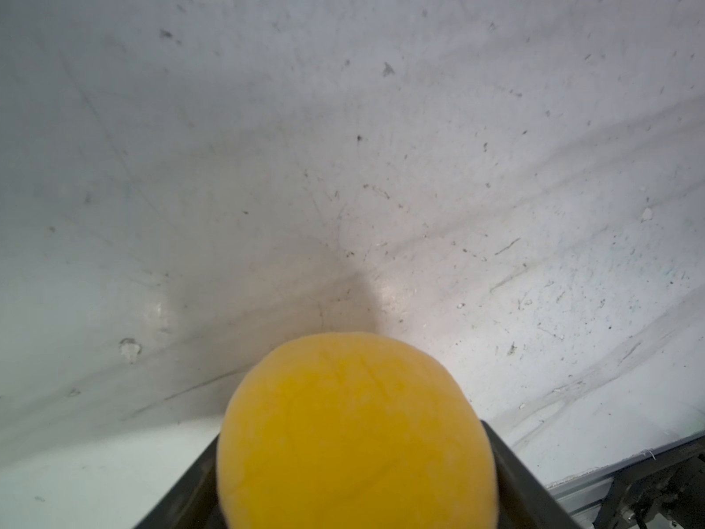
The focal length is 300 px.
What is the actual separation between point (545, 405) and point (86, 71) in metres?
0.24

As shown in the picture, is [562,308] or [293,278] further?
[562,308]

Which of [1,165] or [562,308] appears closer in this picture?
[1,165]

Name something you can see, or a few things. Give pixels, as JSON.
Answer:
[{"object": "close peach", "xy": [356, 435]}]

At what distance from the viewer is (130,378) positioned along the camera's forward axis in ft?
0.30

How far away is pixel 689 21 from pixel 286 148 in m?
0.16

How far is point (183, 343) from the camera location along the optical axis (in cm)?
9.3

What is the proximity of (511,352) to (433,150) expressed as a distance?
0.11m

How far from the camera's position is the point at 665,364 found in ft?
0.70

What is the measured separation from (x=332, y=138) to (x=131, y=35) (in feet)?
0.17

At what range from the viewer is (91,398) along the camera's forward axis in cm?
8.9

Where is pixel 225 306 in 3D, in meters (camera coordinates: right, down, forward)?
(-0.040, 0.012, 0.094)

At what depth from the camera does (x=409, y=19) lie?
0.273ft

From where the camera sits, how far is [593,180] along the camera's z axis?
128 mm

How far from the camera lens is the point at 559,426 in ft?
0.63

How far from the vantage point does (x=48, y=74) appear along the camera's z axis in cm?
6.4

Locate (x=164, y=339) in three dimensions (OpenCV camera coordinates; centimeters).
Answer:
(-5.8, 2.2, 9.1)

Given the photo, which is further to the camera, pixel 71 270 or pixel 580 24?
pixel 580 24
